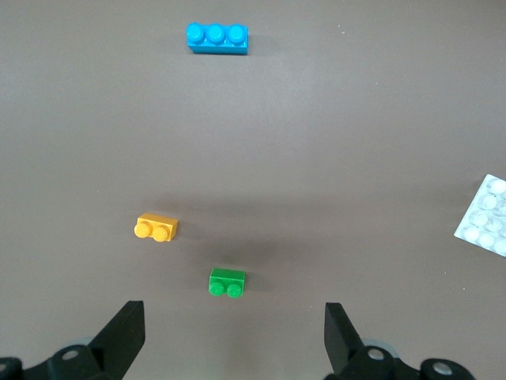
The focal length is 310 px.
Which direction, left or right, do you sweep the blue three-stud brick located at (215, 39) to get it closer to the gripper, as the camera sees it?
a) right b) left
a
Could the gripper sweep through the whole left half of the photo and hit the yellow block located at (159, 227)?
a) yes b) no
a
